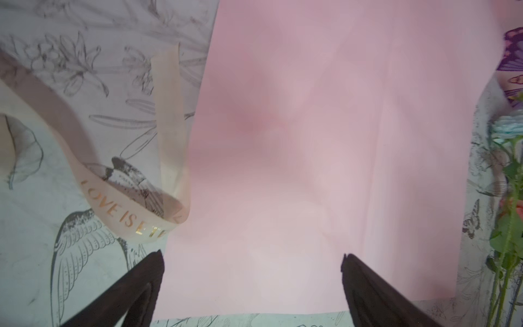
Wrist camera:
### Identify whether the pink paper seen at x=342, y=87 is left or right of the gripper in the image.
Confirmed: right.

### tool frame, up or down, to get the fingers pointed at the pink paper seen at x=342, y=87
Shift up.

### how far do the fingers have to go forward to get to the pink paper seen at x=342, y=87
Approximately 19.7 cm.

